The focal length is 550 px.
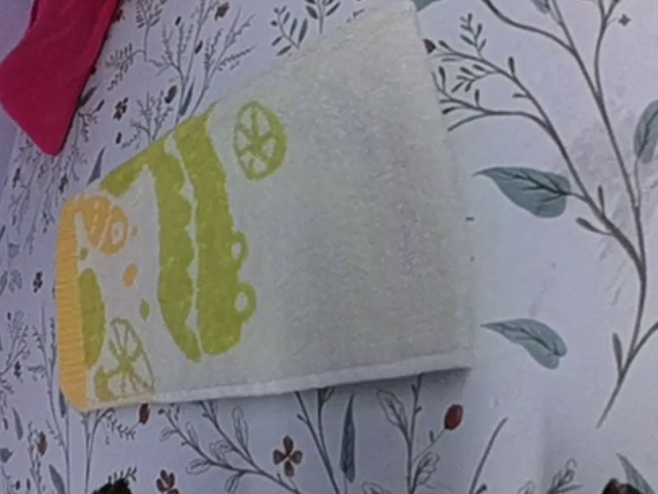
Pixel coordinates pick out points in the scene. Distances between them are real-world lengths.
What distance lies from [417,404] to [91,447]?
209 millimetres

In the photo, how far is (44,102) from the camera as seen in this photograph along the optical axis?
0.375 meters

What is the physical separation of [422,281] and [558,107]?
69 mm

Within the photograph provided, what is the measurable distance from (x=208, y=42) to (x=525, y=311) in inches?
8.98

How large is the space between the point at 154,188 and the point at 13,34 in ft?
1.363

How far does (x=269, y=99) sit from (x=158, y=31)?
17.2 centimetres

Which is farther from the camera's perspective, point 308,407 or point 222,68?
point 222,68

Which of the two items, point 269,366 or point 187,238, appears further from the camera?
point 187,238

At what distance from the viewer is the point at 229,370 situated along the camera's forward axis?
200 millimetres

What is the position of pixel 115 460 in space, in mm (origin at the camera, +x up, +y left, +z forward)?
(-112, 114, 263)

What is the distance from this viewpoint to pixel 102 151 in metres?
0.342

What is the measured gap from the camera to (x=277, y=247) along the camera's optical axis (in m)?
0.202

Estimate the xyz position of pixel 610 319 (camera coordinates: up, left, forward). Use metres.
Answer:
(-0.020, -0.076, 0.136)

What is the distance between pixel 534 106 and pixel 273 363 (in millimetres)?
122

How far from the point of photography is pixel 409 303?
0.165m

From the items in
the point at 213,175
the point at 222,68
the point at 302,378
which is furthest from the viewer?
the point at 222,68

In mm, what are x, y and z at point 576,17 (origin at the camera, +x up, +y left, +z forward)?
(76, -81, 159)

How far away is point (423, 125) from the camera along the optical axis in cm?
16.8

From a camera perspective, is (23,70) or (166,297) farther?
(23,70)

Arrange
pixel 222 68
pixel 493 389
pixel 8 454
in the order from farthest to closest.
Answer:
pixel 8 454 → pixel 222 68 → pixel 493 389

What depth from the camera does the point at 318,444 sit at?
7.37 inches

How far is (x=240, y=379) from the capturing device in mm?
196

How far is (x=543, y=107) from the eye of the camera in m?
0.161
